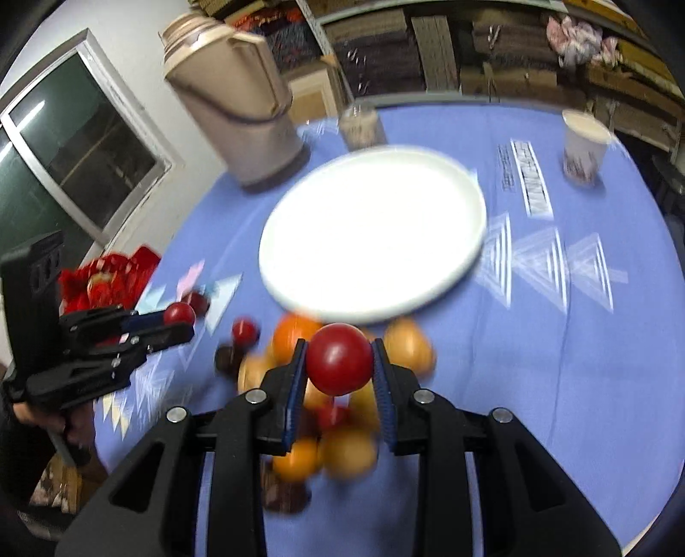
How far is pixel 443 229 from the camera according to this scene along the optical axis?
261 mm

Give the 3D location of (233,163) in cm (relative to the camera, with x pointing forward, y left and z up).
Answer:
(41.6, 18.9, 21.7)

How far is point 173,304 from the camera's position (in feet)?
0.611

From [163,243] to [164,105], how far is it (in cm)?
76.4

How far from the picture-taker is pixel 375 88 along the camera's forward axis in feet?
3.506

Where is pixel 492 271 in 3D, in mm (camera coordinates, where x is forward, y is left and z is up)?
(222, -149, 11)

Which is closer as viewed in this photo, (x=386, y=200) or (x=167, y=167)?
(x=386, y=200)

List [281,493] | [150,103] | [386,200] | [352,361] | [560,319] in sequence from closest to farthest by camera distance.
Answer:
1. [352,361]
2. [281,493]
3. [560,319]
4. [386,200]
5. [150,103]

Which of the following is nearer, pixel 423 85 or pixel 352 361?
pixel 352 361

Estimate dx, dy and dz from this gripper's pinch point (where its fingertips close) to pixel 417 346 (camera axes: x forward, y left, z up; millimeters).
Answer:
(46, -55, -9)

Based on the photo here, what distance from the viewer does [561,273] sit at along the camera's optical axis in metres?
0.189

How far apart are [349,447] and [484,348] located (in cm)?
13.3

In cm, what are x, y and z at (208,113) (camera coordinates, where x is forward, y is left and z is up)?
(32.0, 20.9, 27.0)

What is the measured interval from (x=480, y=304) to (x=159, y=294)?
0.505m

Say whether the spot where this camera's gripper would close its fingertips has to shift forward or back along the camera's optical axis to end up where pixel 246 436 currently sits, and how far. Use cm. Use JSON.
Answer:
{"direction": "back", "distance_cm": 7.2}

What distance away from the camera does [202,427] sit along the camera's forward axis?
63 millimetres

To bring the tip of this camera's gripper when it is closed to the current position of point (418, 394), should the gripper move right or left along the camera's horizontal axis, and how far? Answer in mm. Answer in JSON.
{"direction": "right", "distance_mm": 25}

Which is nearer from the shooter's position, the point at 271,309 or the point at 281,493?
the point at 281,493

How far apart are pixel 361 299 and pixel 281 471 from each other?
169mm

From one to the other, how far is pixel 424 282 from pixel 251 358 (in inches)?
6.90

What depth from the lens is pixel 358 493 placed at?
0.160m

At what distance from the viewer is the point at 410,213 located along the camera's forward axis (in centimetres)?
29.2

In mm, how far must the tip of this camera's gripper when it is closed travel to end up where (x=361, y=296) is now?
126

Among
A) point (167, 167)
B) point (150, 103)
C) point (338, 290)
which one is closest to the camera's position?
point (338, 290)

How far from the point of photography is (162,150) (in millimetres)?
1065

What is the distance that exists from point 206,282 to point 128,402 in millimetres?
259

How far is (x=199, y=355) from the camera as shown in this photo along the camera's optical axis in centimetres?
30.0
